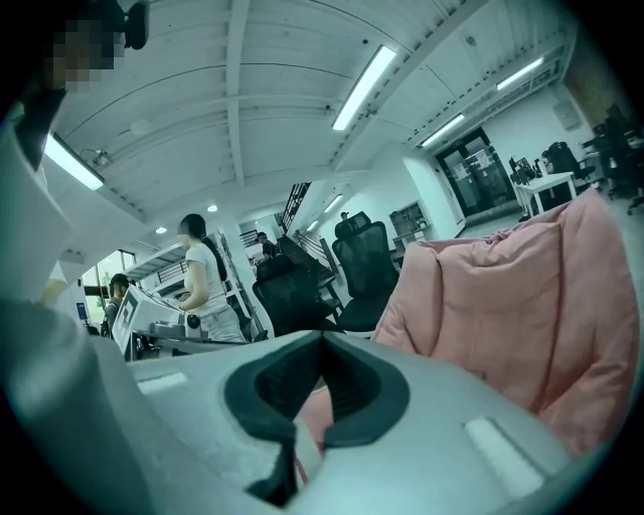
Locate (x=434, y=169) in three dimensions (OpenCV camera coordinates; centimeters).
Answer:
(330.2, -265.9, 362.5)

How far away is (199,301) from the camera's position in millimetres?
655

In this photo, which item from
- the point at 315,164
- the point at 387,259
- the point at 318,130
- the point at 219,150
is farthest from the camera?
the point at 315,164

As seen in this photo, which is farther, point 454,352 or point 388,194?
point 388,194

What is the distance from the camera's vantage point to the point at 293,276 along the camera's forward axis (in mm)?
1377

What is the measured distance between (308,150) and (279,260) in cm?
231.6

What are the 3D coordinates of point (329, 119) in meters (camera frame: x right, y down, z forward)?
(0.071, -2.182, 1.904)

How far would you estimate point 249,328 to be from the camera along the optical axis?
1252 mm

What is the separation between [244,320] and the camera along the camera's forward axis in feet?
4.555

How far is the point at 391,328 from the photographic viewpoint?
17.58 inches

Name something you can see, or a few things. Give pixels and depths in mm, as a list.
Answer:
- person (202, 277): 691 mm

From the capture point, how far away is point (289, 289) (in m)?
1.327

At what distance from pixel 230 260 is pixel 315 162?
8.419ft

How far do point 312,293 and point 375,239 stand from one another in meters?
0.736

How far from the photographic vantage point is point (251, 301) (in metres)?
2.139

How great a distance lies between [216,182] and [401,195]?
3897 mm

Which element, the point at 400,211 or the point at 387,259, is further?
the point at 400,211

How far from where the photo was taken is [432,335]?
39.5 centimetres
